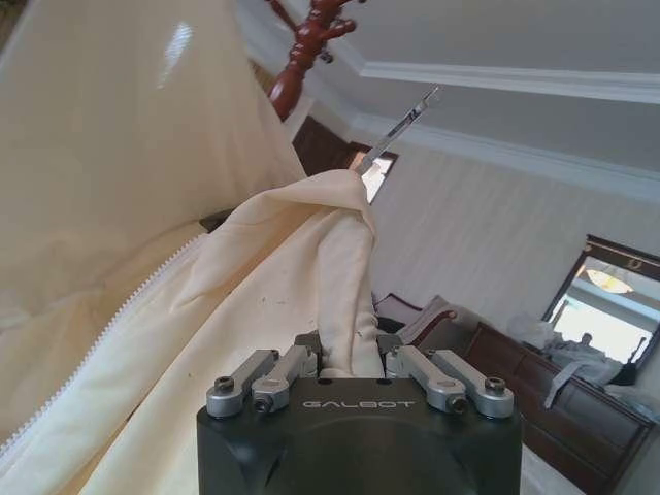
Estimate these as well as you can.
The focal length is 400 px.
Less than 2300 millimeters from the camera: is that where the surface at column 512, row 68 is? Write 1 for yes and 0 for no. 0
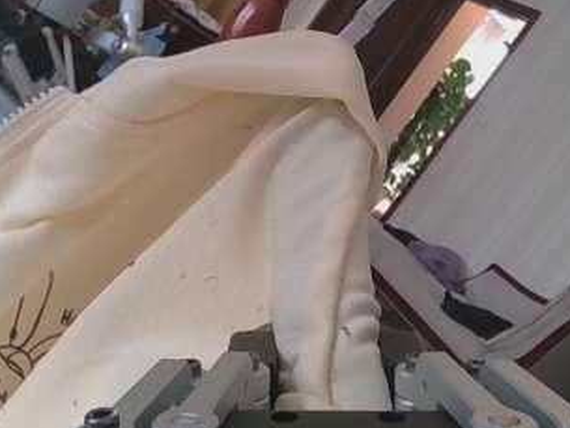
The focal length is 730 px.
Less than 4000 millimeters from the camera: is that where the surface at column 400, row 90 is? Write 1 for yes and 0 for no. 0
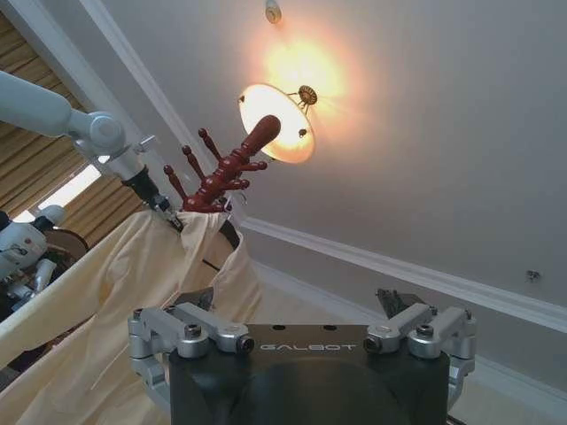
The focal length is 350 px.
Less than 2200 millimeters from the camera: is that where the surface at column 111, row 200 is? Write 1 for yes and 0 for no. 0
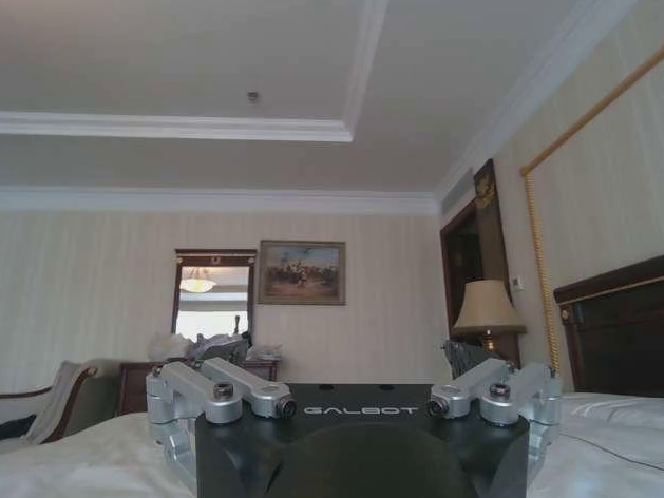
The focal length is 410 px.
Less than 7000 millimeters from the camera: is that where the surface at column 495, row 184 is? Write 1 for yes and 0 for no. 1
